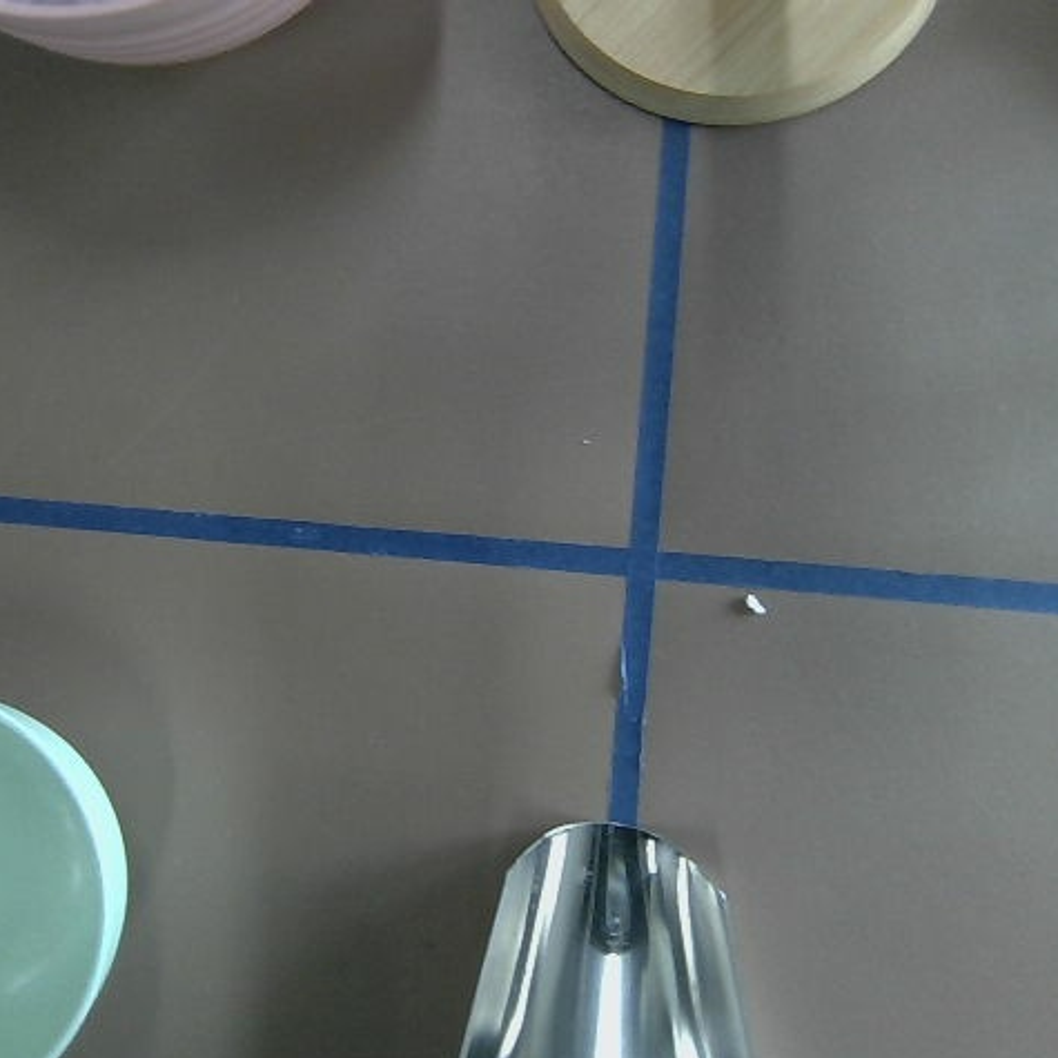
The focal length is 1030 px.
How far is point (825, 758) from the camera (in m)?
0.348
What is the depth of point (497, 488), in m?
0.367
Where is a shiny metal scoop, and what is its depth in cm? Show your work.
Location: (606, 974)
Edge pixels: (488, 946), (729, 946)
Span in the image = 729 - 488 = 241 px
Real span ≈ 7.8 cm
Depth = focal length × real span / span in the image = 1030 × 7.8 / 241 = 33.3 cm
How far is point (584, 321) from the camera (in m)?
0.368
